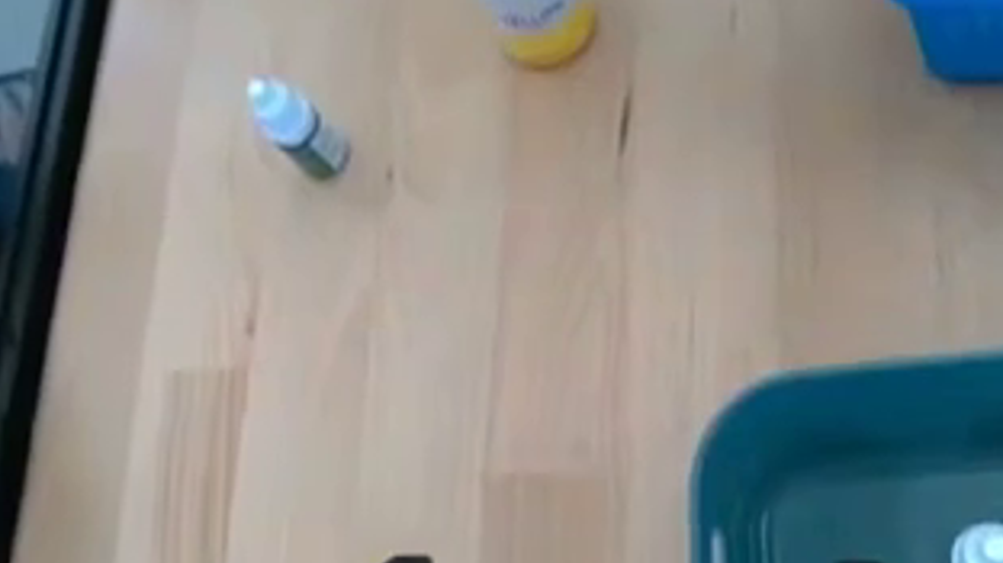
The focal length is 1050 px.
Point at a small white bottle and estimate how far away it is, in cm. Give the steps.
Location: (297, 130)
Opposite edges: (251, 82), (340, 171)
Apparent size = sqrt((340 - 251)^2 + (171 - 82)^2) = 126 px
Actual size ≈ 4.5 cm
Distance = focal length * actual size / apparent size = 1050 * 4.5 / 126 = 37.5 cm
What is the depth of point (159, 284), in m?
0.402
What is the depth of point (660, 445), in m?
0.328
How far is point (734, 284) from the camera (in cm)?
33.4
